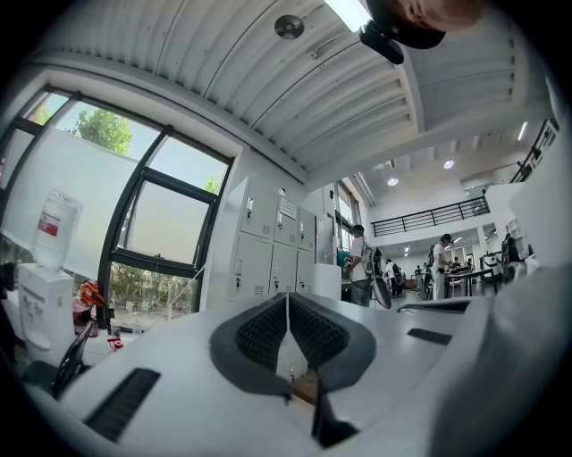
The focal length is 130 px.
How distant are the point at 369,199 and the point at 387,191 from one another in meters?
0.967

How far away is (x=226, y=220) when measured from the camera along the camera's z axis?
1.043 meters

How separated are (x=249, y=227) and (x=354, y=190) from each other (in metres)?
5.888

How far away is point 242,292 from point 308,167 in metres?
2.130

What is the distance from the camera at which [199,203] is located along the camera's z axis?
1.399 meters

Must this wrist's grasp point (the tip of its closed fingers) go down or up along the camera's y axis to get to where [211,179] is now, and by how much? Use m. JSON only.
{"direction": "up", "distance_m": 0.664}

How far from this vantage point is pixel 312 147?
1799 millimetres

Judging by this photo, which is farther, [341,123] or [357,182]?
[357,182]

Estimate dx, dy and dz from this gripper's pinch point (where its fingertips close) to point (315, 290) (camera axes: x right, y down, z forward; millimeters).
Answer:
(301, 600, 1210)

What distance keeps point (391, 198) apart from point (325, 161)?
5486 mm

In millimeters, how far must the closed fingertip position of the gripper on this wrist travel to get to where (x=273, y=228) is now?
970

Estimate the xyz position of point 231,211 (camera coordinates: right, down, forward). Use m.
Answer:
(-0.420, -0.125, 1.000)

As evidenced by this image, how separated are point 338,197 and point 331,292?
3384 millimetres

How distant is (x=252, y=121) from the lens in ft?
4.748

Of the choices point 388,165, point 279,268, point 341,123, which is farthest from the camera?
point 388,165

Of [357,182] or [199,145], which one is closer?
[199,145]

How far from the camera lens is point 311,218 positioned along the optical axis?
4.907ft

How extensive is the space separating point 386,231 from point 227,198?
23.792 feet

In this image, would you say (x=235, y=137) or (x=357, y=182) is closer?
(x=235, y=137)

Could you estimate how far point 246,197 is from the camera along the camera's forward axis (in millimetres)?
939

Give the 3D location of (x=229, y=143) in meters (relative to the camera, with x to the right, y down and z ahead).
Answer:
(-0.706, -1.056, 1.443)

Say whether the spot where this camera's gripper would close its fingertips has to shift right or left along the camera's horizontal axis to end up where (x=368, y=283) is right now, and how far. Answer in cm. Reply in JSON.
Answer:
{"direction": "right", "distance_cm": 108.6}

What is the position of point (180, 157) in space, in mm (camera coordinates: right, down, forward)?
(-1273, -850, 1266)

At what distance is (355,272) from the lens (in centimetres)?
168.7

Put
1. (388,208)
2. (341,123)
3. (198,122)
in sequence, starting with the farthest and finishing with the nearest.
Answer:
(388,208), (341,123), (198,122)

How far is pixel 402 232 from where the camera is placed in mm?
5271

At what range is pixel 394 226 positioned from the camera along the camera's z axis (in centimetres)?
558.0
